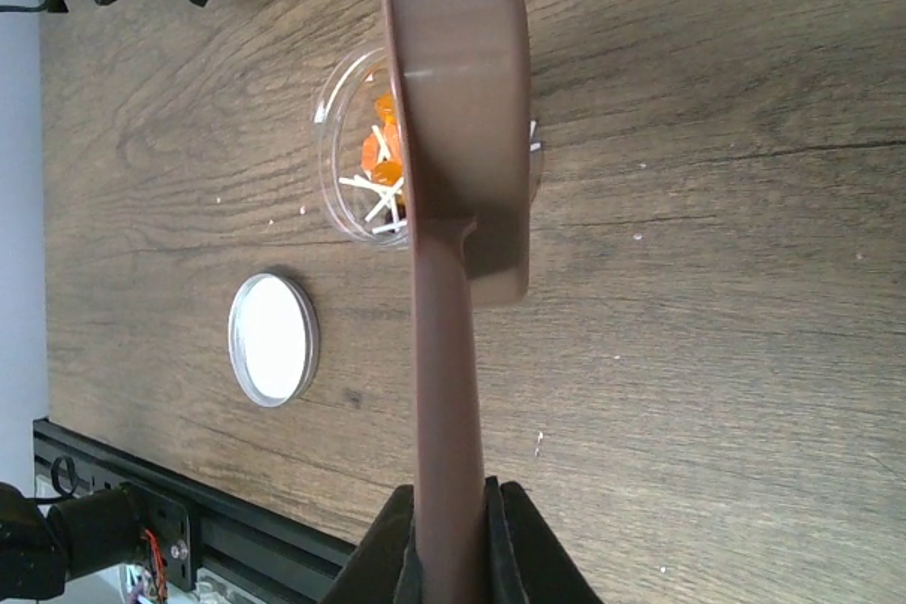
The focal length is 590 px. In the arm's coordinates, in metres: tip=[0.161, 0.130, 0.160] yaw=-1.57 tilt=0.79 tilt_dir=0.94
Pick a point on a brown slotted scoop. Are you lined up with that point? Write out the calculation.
Brown slotted scoop: at (455, 11)
Spot straight below the gripper: (716, 400)
Gap right in the image ≈ -0.001 m
Gap up in the image ≈ 0.083 m
Image right, in the arm's axes = (cos(yaw), sin(yaw)) = (cos(-1.57), sin(-1.57)) = (0.001, -1.000)
Image up, in the arm's axes = (-sin(yaw), cos(yaw)) = (1.000, 0.001)
Move = gap right × image right + gap up × image up = -0.001 × (0.001, -1.000) + 0.083 × (1.000, 0.001) = (0.083, 0.001) m
New position = tip + move = (0.161, 0.130) + (0.083, 0.001) = (0.244, 0.131) m
Length of the move = √(0.083² + 0.001²) = 0.083 m
Lined up (within 0.02 m)? 0.083 ≥ 0.02, so no
